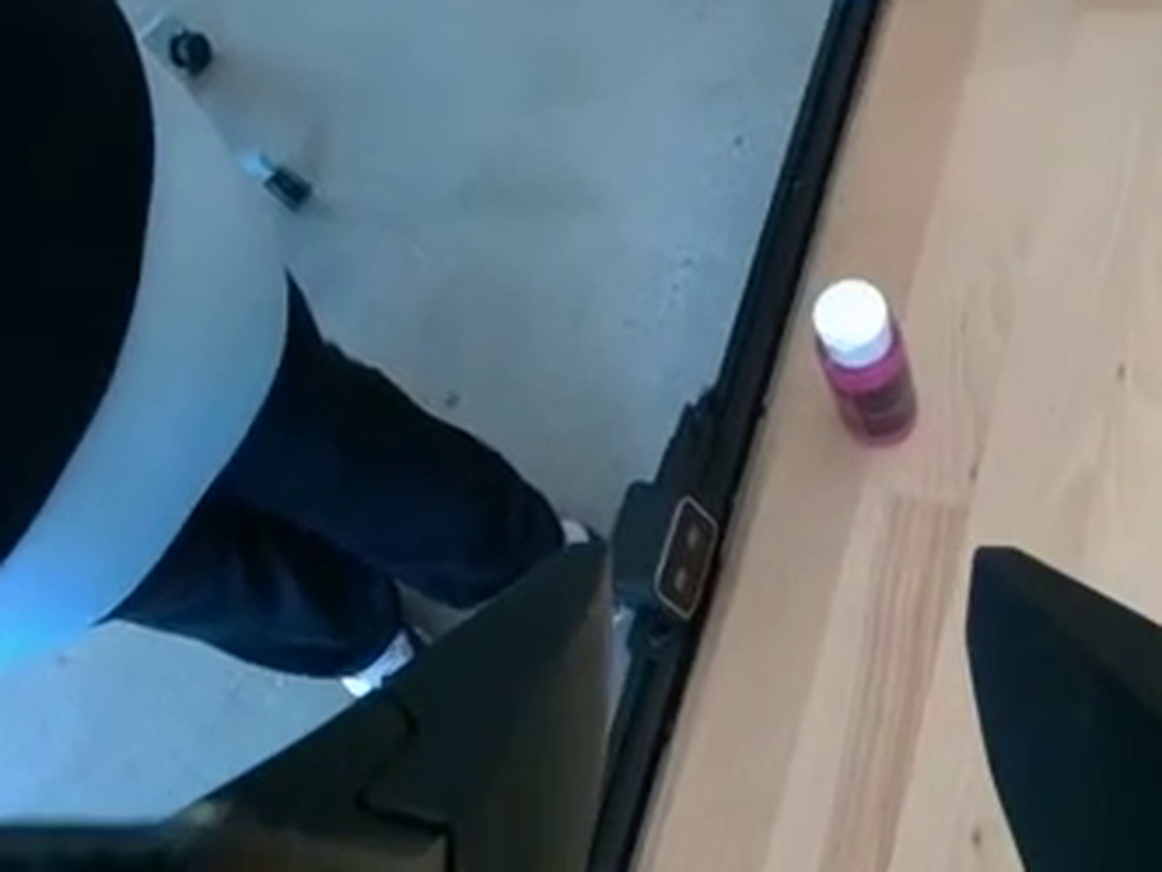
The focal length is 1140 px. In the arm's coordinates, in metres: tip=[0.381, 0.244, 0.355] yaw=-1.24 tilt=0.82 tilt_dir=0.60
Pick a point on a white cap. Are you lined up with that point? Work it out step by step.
White cap: at (852, 320)
Spot straight below the gripper: (994, 834)
Offset right in the image ~ -0.028 m
Offset up in the image ~ 0.170 m
Image right, in the arm's axes = (cos(yaw), sin(yaw)) = (cos(-1.24), sin(-1.24)) = (0.325, -0.946)
Image up, in the arm's axes = (-sin(yaw), cos(yaw)) = (0.946, 0.325)
Move = offset right * image right + offset up * image up = -0.028 * (0.325, -0.946) + 0.170 * (0.946, 0.325) = (0.152, 0.082) m
Goal = tip + move = (0.381, 0.244) + (0.152, 0.082) = (0.533, 0.326) m
Distance to move = sqrt(0.152**2 + 0.082**2) = 0.173 m
Lined up (within 0.02 m)? 0.173 >= 0.02, so no
